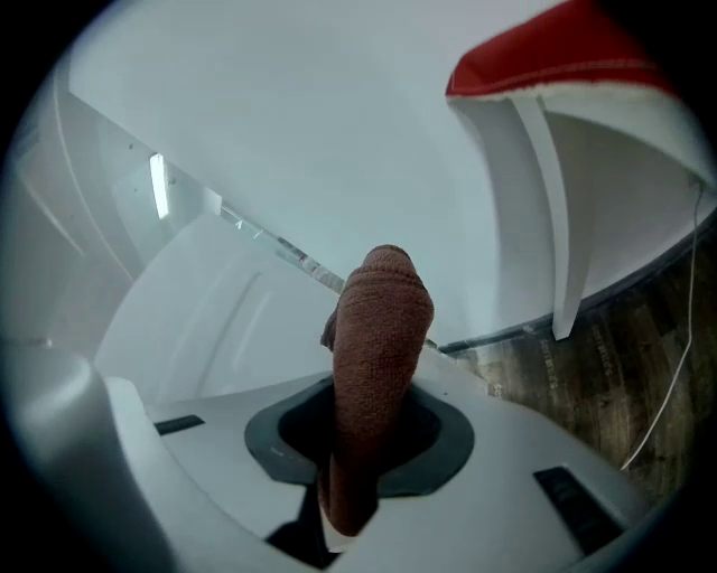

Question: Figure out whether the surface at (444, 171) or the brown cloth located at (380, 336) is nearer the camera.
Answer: brown cloth located at (380, 336)

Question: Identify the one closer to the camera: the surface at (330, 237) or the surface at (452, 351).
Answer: surface at (330, 237)

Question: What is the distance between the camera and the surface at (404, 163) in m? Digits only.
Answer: 0.196

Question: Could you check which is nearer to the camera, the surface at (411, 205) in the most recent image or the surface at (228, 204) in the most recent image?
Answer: surface at (411, 205) in the most recent image

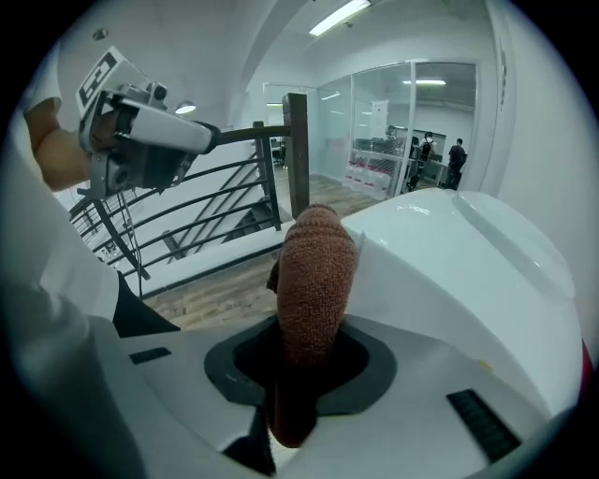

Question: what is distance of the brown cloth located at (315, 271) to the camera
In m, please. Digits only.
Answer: 0.059

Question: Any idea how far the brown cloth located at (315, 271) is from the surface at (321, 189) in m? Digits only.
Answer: 2.955

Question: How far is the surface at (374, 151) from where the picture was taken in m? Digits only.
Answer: 2.186

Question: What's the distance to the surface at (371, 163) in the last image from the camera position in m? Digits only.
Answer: 2.363

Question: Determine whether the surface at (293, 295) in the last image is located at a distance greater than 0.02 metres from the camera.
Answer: Yes

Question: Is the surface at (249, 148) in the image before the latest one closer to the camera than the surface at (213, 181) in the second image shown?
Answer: Yes

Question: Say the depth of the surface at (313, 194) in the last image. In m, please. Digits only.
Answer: 2.580

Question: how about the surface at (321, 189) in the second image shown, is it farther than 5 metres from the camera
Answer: No

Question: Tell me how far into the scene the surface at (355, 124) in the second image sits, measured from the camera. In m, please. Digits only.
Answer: 2.273

